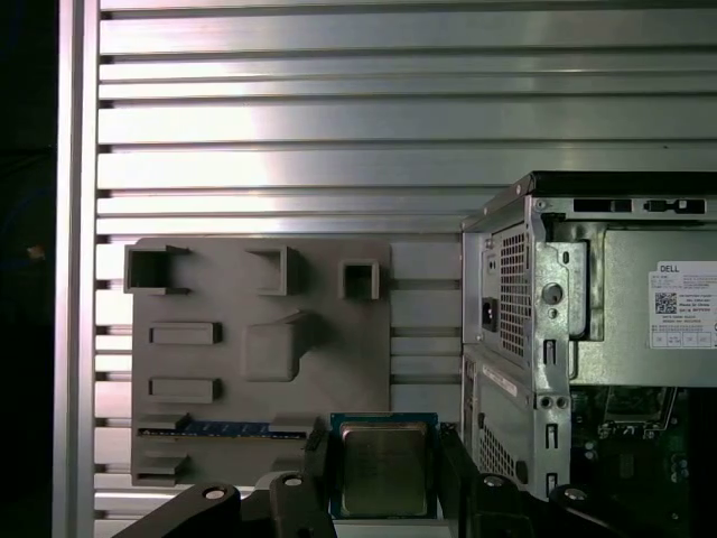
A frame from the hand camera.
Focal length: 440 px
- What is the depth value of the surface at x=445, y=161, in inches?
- 14.8 inches
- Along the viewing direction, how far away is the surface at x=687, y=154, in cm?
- 37.0 centimeters
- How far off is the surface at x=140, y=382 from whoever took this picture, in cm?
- 37.5 centimeters
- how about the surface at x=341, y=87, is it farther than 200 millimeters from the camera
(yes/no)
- yes
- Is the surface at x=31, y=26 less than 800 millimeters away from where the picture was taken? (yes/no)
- no
